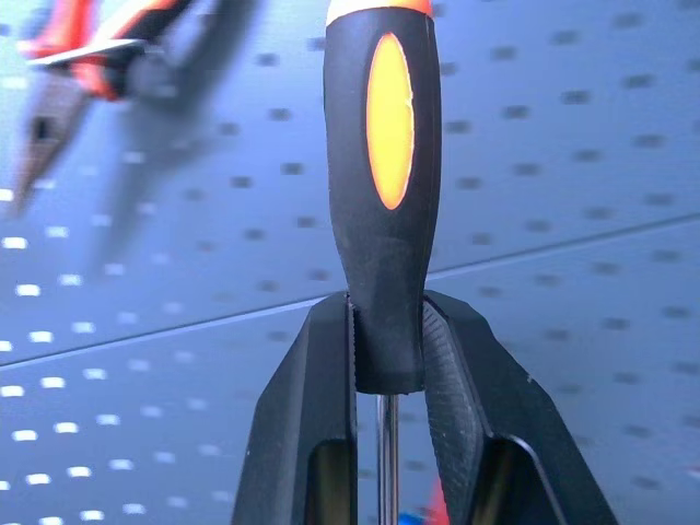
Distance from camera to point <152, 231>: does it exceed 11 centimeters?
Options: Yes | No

Yes

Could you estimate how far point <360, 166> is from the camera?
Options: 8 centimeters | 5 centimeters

8 centimeters

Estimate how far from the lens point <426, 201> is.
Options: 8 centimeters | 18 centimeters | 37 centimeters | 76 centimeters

8 centimeters

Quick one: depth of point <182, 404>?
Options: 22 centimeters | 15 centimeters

22 centimeters

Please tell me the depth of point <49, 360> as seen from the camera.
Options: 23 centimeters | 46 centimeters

23 centimeters

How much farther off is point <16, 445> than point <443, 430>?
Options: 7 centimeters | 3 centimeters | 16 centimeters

16 centimeters

